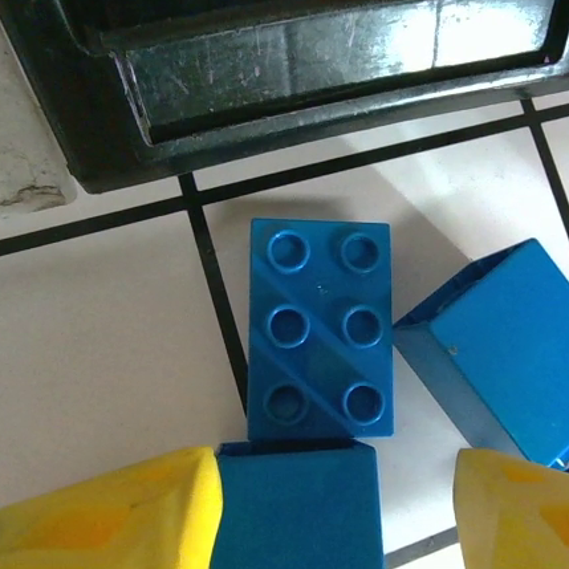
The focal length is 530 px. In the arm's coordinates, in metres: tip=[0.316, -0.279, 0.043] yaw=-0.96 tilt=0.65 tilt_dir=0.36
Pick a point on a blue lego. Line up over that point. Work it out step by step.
Blue lego: pixel (320, 353)
Spot straight below the gripper: (322, 464)
Offset right in the picture ≈ 0.000 m
Offset up in the picture ≈ 0.022 m
Picture right, in the arm's axes = (cos(yaw), sin(yaw)) = (cos(-0.96), sin(-0.96)) = (0.574, -0.819)
Picture up, in the arm's axes = (-sin(yaw), cos(yaw)) = (0.819, 0.574)
Move = offset right · picture right + offset up · picture up = 0.000 · (0.574, -0.819) + 0.022 · (0.819, 0.574) = (0.018, 0.013) m
Goal = tip + move = (0.316, -0.279) + (0.018, 0.013) = (0.334, -0.266) m
Distance to move = √(0.018² + 0.013²) = 0.022 m
Lined up before moving (within 0.02 m)? 0.022 ≥ 0.02, so no
